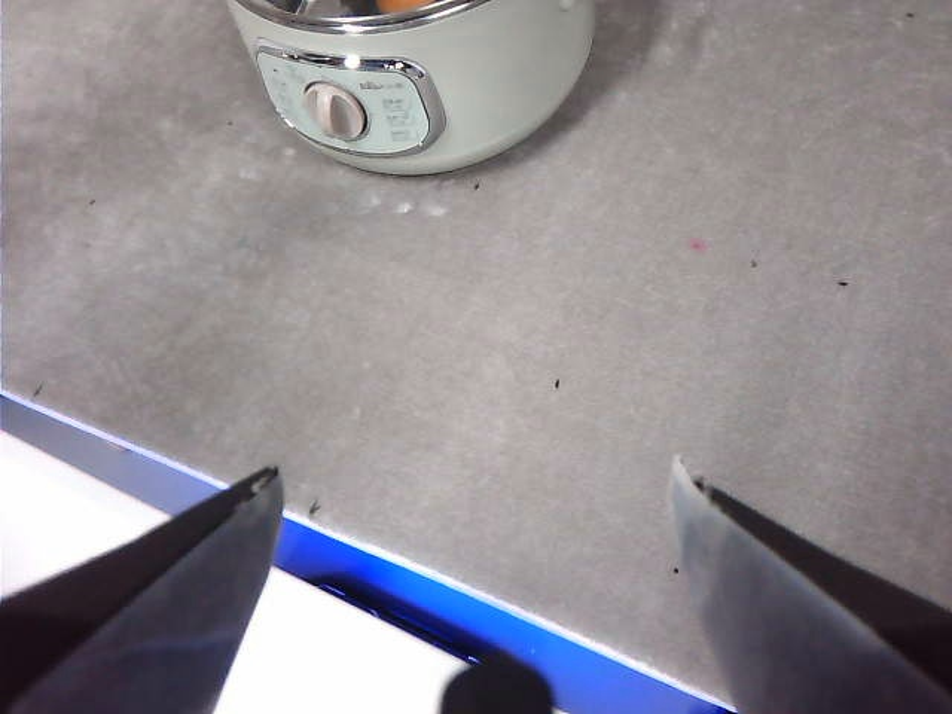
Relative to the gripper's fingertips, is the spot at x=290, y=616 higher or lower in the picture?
In the picture, the spot at x=290, y=616 appears lower than the gripper's fingertips.
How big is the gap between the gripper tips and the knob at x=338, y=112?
Around 34.3 centimeters to the knob at x=338, y=112.
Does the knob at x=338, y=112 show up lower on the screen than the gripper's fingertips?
No.
